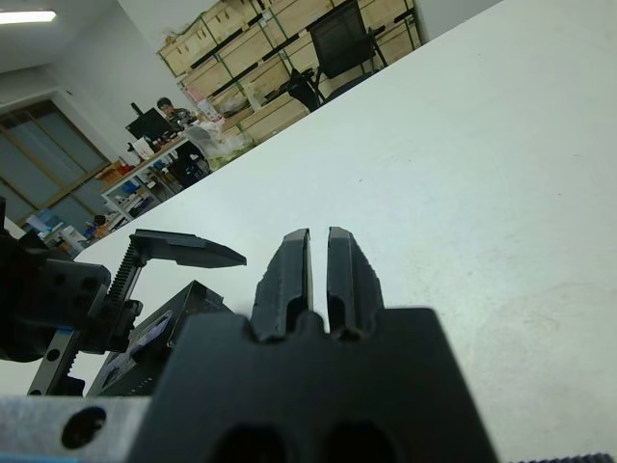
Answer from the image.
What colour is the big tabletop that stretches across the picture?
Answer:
White
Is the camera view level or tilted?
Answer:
Clearly tilted
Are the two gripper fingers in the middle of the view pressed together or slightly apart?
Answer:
They are slightly apart, with a narrow gap between them.
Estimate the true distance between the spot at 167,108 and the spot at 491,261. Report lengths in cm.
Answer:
About 402 cm
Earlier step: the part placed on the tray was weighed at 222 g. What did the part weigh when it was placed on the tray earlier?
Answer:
It weighed 222 g.
